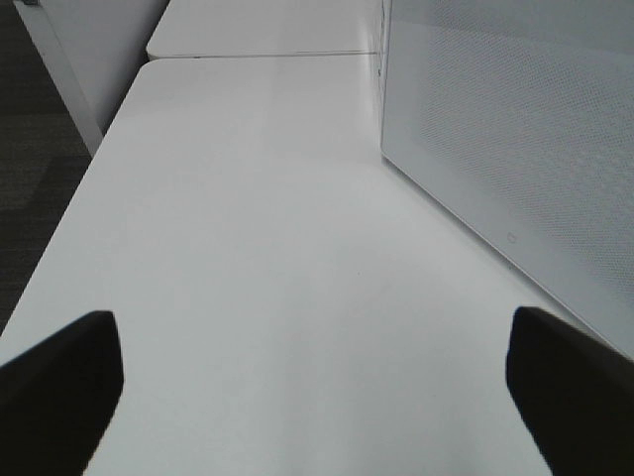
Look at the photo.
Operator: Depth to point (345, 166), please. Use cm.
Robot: 51.9 cm
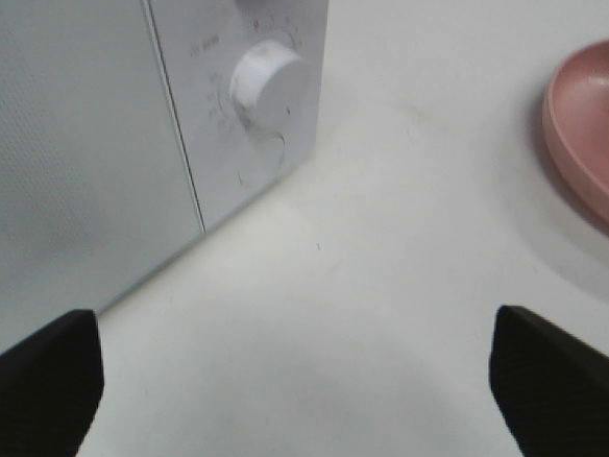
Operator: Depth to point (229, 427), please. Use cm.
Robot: 27.6 cm
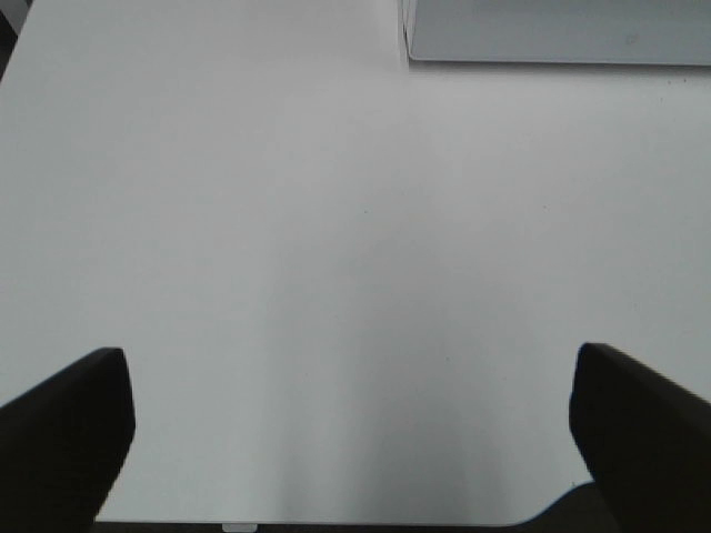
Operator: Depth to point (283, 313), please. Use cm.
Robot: 36.7 cm
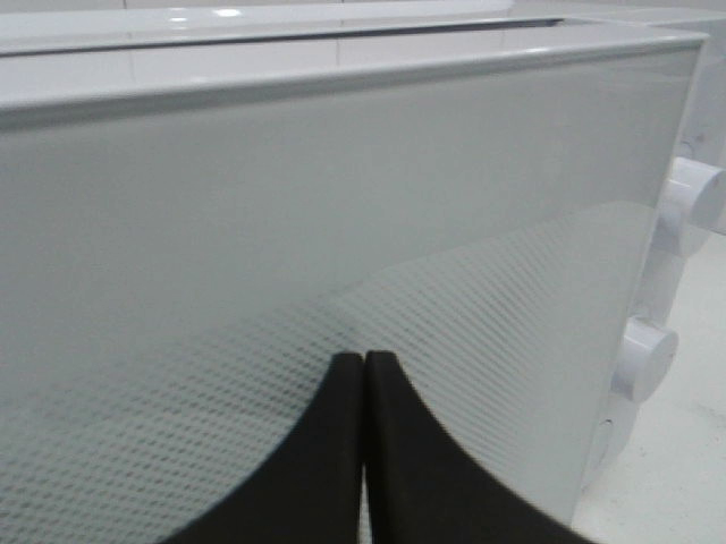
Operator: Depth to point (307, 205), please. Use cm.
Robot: 10.4 cm
